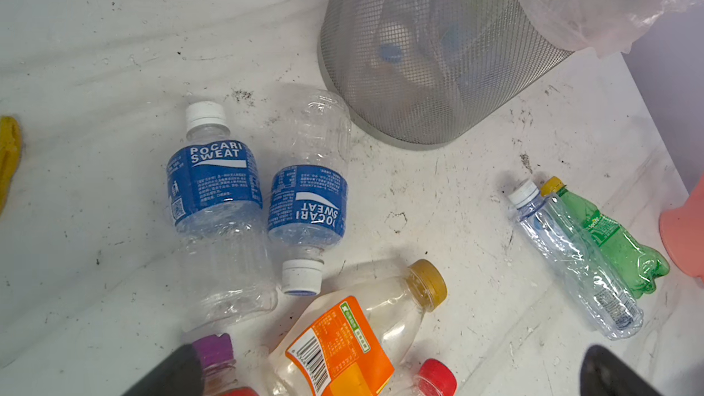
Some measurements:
Answer: to be horizontally centred in the photo, the green soda bottle moves left.
The sideways direction that takes the gripper away from the red cap at pixel (436,381) is left.
Sliding the red cap at pixel (436,381) over to the green soda bottle would move it in the image in this vertical direction: up.
